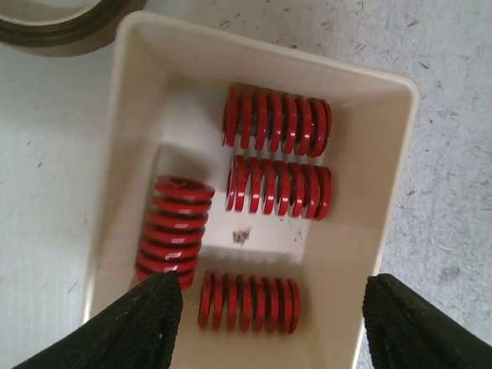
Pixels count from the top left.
In the eye-in-hand camera, how far vertically is the brown tape roll located at x=80, y=34 from the gripper's approach line? A rough figure will do.

In the gripper frame, the vertical correction needed to align with the brown tape roll located at x=80, y=34 is 7 cm up.

Distance from the jaw tips to the brown tape roll located at x=80, y=34 along the approach axis? A rough figure will do.

The axial distance from the jaws to the brown tape roll located at x=80, y=34 is 9 cm.

How far left or right should I steer the arm to line up with the brown tape roll located at x=80, y=34? A rough figure will do.

Centering the tool tip on the brown tape roll located at x=80, y=34 calls for a sideways translation of 9 cm to the left.

